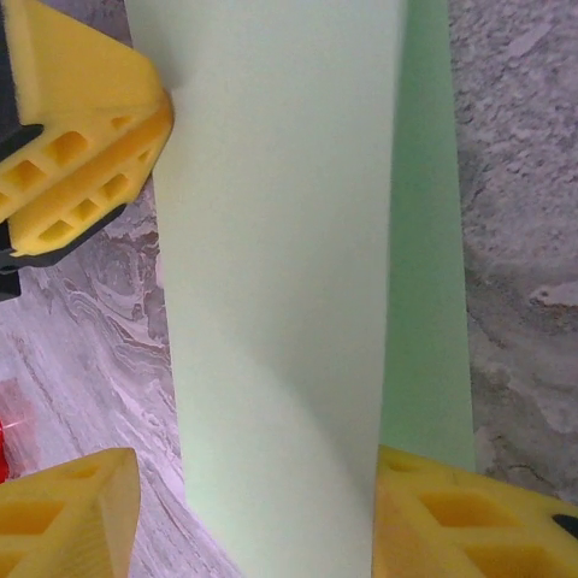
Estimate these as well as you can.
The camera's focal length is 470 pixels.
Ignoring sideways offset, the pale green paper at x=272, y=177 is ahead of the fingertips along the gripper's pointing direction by 4.6 cm.
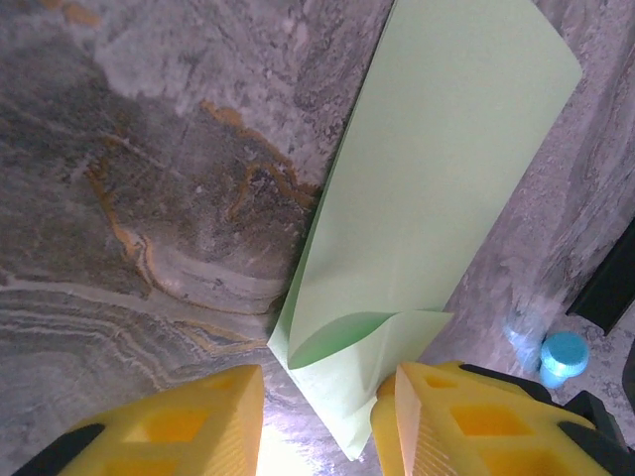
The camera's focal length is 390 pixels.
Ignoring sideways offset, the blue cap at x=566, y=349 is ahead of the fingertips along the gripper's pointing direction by 24.8 cm.
